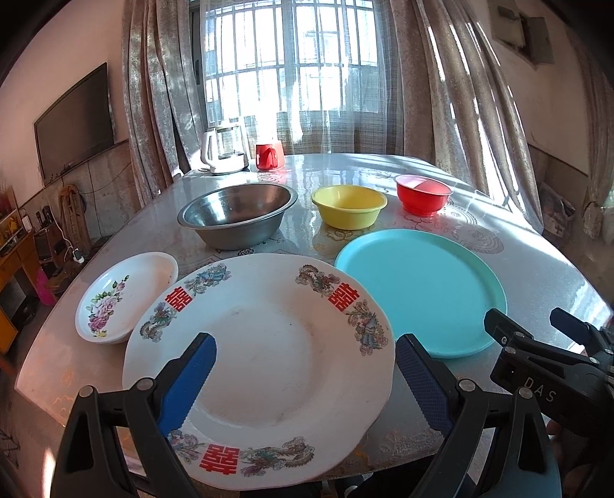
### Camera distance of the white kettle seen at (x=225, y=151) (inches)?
Estimated at 27.2 inches.

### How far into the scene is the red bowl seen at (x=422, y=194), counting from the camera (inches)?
It's 13.6 inches away.

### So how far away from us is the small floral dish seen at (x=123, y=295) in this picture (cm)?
I'd estimate 23.5 centimeters.

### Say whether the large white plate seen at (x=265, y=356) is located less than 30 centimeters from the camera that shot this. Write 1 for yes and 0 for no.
1

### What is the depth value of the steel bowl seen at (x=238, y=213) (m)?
I'd estimate 0.385 meters.

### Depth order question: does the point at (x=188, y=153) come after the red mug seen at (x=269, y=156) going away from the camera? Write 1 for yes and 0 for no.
1

